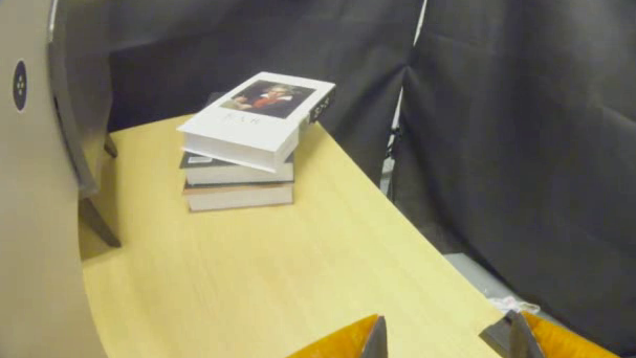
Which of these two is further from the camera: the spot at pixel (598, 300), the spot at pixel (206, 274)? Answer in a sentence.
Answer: Between the spot at pixel (206, 274) and the spot at pixel (598, 300), the one that lies farther from the camera is the spot at pixel (598, 300).
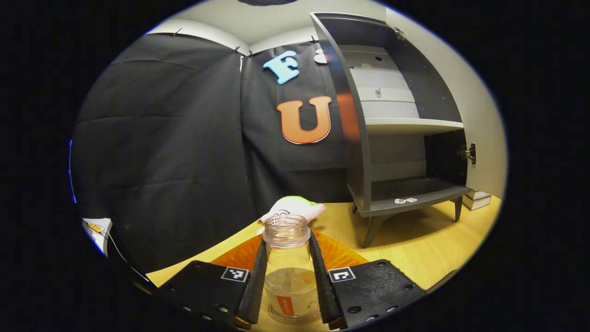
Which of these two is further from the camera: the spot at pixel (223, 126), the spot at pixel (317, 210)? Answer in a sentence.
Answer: Between the spot at pixel (317, 210) and the spot at pixel (223, 126), the one that lies farther from the camera is the spot at pixel (223, 126).
